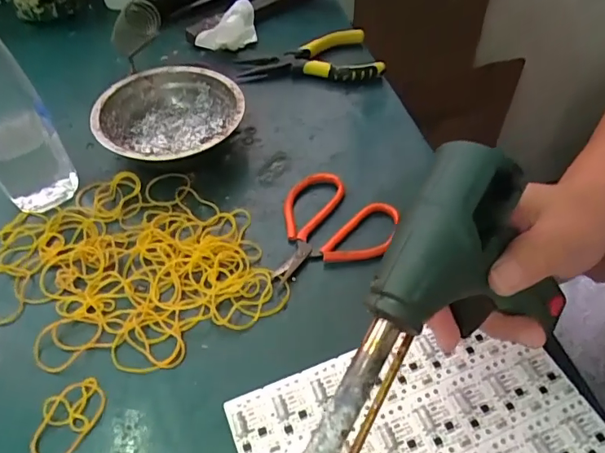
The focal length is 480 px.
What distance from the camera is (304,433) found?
28.0cm

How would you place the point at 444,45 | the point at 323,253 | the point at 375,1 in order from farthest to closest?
the point at 444,45 → the point at 375,1 → the point at 323,253

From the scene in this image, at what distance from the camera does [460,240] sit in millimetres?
199

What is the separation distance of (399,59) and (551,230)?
2.299ft

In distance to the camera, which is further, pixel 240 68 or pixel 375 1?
pixel 375 1

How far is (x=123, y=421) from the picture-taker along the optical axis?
28.5cm

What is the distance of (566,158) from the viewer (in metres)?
1.104

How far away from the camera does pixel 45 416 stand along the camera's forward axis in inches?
11.06

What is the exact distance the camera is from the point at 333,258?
0.354m

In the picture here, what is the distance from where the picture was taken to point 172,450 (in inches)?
10.83

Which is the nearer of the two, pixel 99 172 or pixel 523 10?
pixel 99 172

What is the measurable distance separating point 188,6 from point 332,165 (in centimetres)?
25.8

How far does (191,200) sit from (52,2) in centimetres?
32.6

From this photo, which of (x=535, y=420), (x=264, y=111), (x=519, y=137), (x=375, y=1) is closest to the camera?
(x=535, y=420)

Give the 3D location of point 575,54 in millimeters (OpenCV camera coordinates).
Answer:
(506, -320, 888)

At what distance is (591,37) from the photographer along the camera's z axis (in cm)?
87.4

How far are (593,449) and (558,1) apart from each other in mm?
771

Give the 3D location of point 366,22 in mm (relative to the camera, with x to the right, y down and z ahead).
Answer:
(94, -301, 705)

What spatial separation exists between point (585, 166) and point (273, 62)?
30.4 centimetres

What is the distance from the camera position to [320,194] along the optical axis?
0.404 metres

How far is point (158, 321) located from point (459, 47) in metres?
0.816

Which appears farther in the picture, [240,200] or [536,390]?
[240,200]

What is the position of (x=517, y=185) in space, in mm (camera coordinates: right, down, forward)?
(95, -18, 212)
